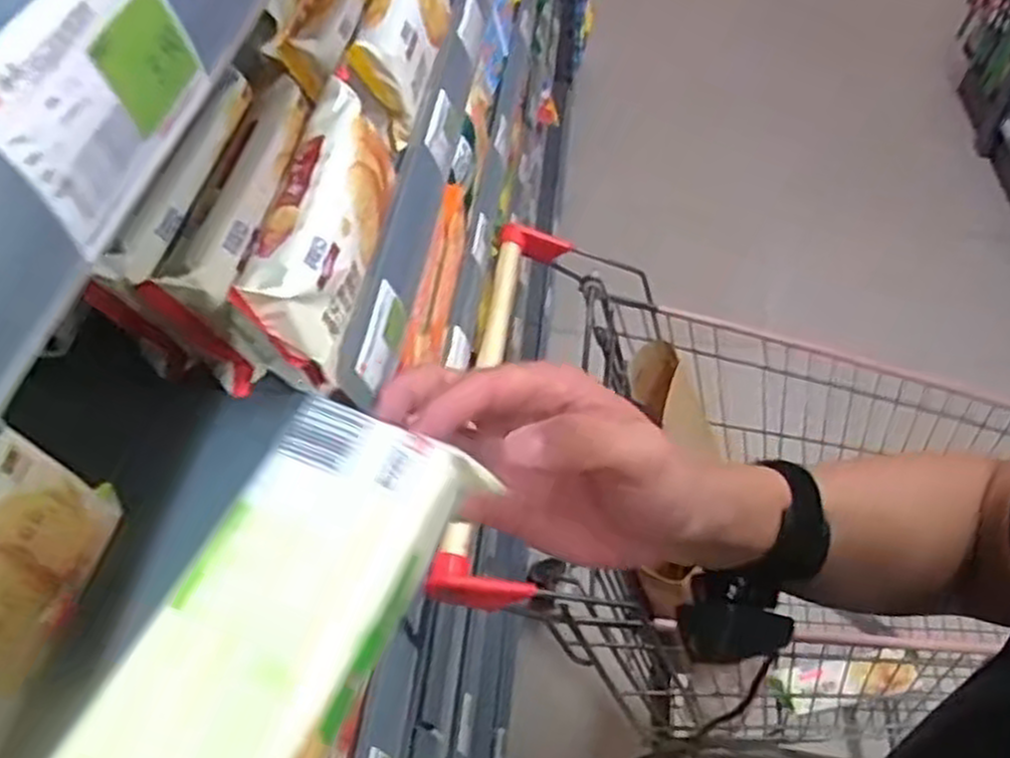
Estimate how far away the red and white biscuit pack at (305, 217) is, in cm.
46.2
